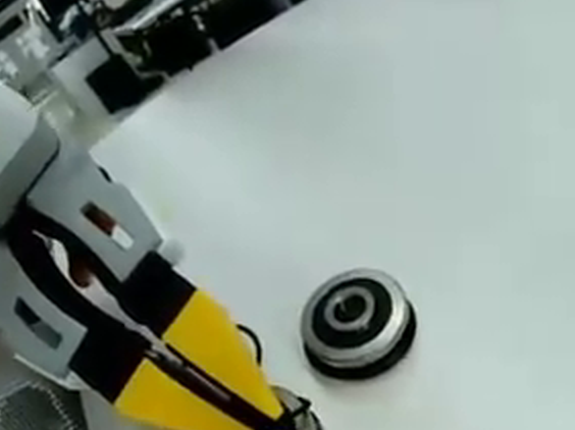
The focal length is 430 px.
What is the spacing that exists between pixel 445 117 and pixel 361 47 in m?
0.170

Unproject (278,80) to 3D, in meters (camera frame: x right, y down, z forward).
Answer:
(-0.008, -0.131, 0.406)

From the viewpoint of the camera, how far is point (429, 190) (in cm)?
21.1

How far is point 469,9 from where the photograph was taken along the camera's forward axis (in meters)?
0.361

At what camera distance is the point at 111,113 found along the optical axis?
3.357 m

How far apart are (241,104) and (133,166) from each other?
12.3cm

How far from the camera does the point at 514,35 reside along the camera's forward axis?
0.951 feet

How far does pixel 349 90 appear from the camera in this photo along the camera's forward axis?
32.7 cm

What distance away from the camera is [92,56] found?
310.8 cm

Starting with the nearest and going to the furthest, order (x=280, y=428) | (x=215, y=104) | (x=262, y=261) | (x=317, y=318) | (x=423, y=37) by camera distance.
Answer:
(x=280, y=428)
(x=317, y=318)
(x=262, y=261)
(x=423, y=37)
(x=215, y=104)

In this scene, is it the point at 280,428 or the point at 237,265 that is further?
the point at 237,265

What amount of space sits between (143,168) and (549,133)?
13.32 inches

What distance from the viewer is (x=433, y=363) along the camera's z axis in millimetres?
145

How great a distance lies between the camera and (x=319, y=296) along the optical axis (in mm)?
169

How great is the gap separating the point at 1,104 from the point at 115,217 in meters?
0.058

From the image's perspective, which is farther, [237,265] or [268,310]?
[237,265]

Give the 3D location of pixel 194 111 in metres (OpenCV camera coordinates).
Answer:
(-0.098, -0.111, 0.444)

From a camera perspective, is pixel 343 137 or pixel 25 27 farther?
pixel 25 27

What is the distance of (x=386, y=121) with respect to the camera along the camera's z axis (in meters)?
0.274

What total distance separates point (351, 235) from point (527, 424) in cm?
12.4

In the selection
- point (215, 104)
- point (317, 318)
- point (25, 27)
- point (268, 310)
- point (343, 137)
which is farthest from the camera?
point (25, 27)

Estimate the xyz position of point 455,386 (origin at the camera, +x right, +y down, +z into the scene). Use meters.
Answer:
(0.060, 0.059, 0.135)

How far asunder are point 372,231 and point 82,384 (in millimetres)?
146
